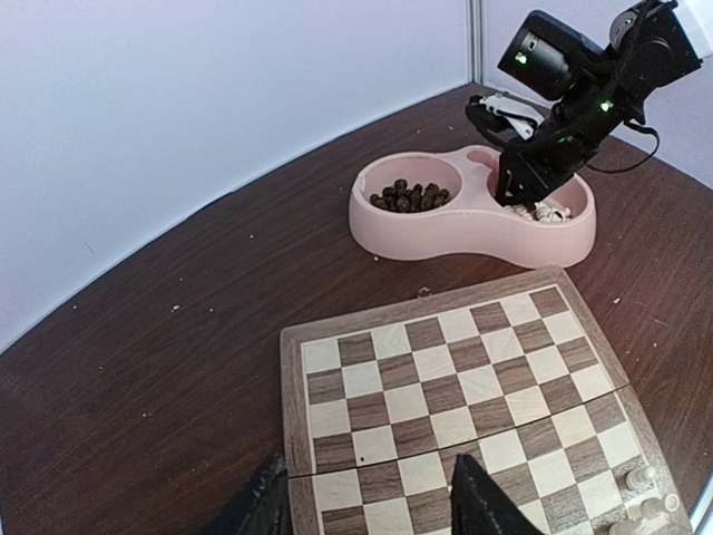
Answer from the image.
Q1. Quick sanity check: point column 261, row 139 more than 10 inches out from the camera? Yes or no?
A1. Yes.

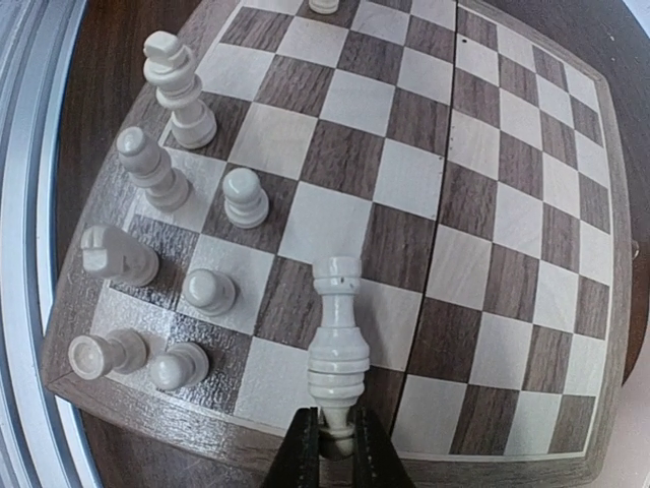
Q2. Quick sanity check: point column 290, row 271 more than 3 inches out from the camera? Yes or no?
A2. Yes.

